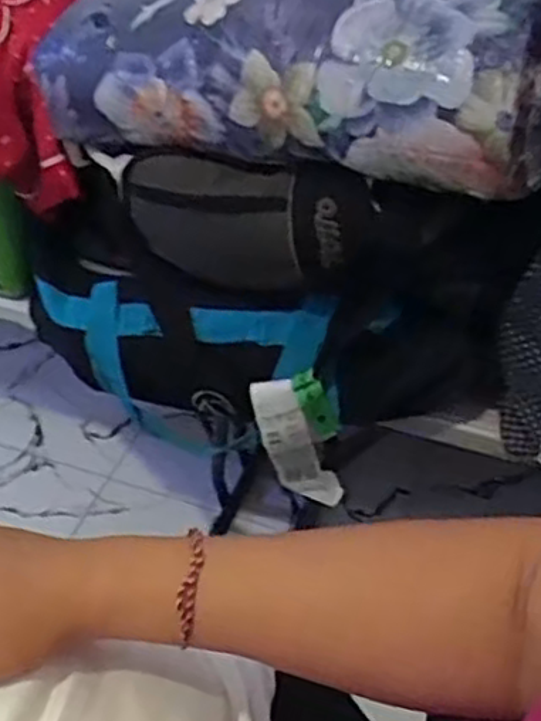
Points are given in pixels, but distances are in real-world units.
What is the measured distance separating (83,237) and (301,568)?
769mm

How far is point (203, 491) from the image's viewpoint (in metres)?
1.503

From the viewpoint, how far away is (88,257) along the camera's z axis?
3.633 ft

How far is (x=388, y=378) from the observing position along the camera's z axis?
1012mm

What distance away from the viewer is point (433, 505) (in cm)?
146.1

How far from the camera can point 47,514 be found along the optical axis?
4.620 ft

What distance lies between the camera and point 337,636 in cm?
39.3

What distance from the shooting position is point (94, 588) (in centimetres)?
40.4

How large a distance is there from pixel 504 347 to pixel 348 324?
17.6 cm

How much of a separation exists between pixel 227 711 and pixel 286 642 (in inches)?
3.65

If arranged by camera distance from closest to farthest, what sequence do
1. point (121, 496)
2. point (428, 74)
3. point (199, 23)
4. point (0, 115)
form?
1. point (428, 74)
2. point (199, 23)
3. point (0, 115)
4. point (121, 496)

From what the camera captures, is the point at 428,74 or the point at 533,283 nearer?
the point at 428,74

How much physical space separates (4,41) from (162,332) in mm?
371

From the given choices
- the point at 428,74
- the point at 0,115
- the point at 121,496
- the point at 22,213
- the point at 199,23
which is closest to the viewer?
the point at 428,74

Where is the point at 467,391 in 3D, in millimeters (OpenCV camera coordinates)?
(230, 36, 1018)

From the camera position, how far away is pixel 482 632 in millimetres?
379

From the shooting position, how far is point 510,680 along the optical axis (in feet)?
1.243

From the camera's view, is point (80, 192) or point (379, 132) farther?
point (80, 192)

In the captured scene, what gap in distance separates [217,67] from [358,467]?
2.512 ft

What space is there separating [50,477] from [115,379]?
465 millimetres

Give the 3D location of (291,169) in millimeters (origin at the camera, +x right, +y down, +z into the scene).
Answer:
(20, -185, 850)

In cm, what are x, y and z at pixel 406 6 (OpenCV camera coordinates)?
(11.8, -30.6, 76.2)
